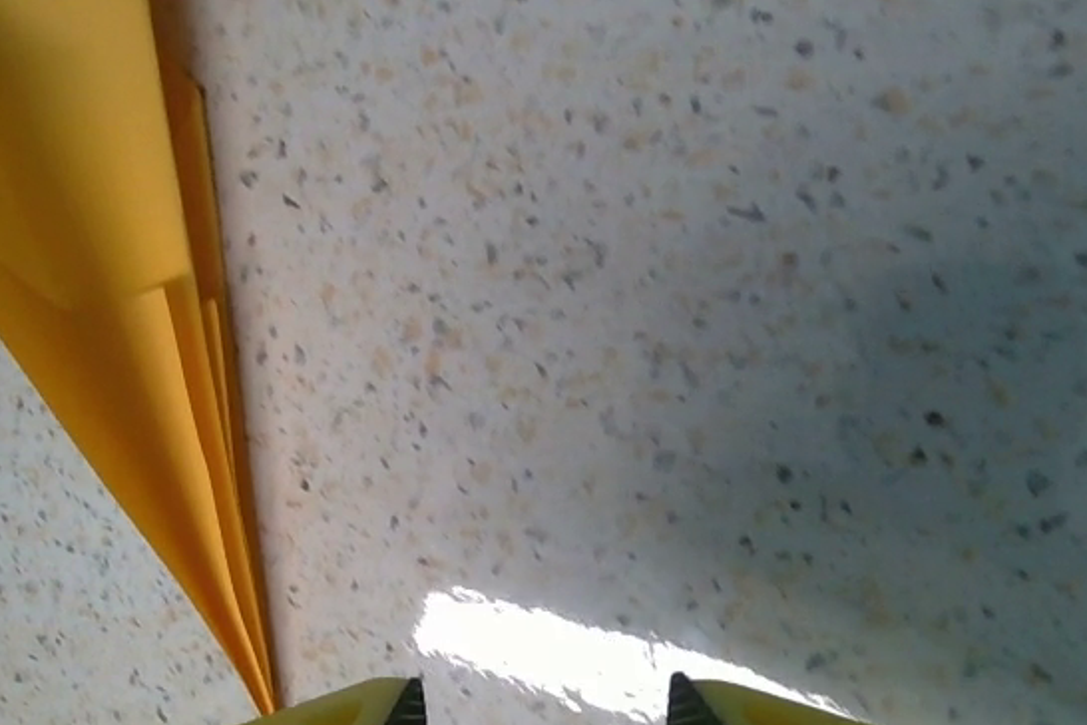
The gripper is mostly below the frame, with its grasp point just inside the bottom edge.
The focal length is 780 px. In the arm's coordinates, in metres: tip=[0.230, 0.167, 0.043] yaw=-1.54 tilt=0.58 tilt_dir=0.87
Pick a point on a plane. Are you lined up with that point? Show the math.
Plane: at (76, 241)
Spot straight below the gripper: (646, 624)
Offset right in the image ≈ -0.127 m
Offset up in the image ≈ 0.069 m
Image right, in the arm's axes = (cos(yaw), sin(yaw)) = (cos(-1.54), sin(-1.54)) = (0.031, -1.000)
Image up, in the arm's axes = (-sin(yaw), cos(yaw)) = (1.000, 0.031)
Move = offset right × image right + offset up × image up = -0.127 × (0.031, -1.000) + 0.069 × (1.000, 0.031) = (0.065, 0.129) m
Target = tip + move = (0.230, 0.167) + (0.065, 0.129) = (0.295, 0.296) m
Length of the move = √(0.065² + 0.129²) = 0.144 m
Lined up (within 0.02 m)? 0.144 ≥ 0.02, so no
